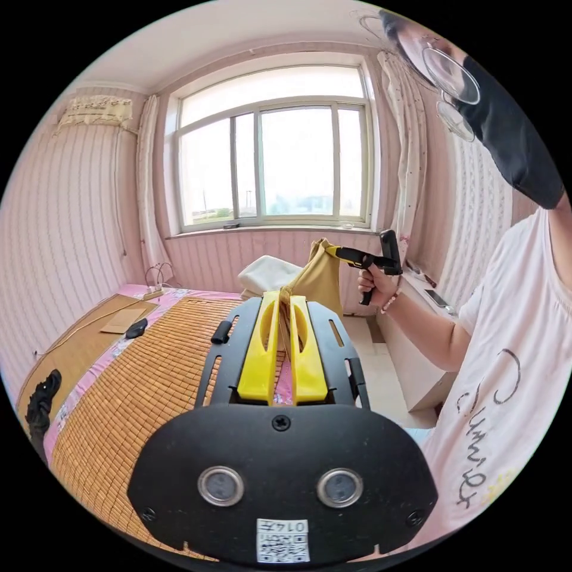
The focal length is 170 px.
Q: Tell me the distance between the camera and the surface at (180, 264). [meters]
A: 1.76 metres
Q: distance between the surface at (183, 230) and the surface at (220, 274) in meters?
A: 0.77 metres
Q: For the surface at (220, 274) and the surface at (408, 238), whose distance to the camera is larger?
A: the surface at (220, 274)
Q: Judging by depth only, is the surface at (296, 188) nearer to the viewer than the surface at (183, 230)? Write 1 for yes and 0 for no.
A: 1
